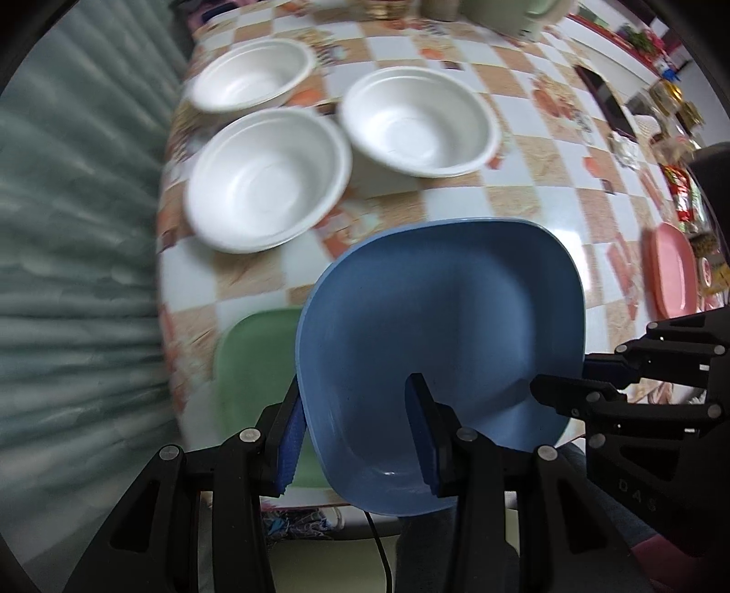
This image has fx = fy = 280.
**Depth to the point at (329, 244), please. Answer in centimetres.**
That's 23.7 cm.

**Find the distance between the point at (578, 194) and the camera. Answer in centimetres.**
Its depth is about 23.3 cm.

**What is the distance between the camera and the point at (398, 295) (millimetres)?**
120 mm or so.

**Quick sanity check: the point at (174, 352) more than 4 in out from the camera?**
Yep

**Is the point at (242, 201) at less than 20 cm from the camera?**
Nope

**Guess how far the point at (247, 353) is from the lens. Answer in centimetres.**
It's 22.6 cm away.

